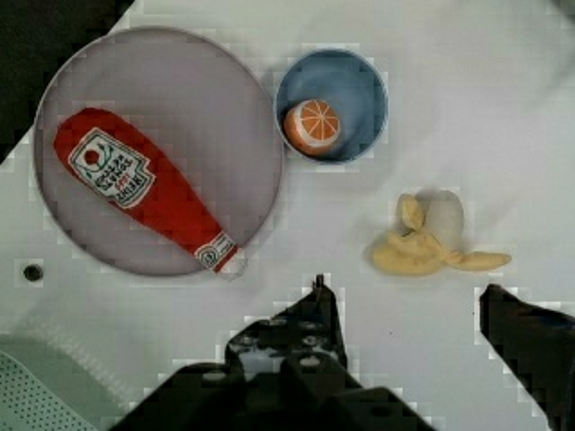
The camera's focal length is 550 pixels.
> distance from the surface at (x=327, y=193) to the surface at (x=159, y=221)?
17.3 centimeters
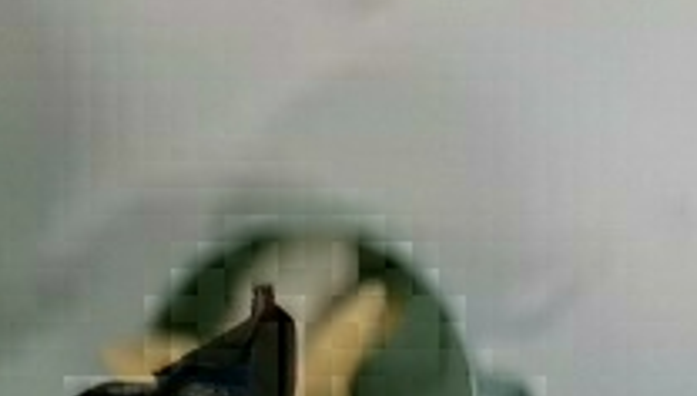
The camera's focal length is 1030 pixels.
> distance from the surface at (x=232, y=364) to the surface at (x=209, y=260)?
27.9 centimeters
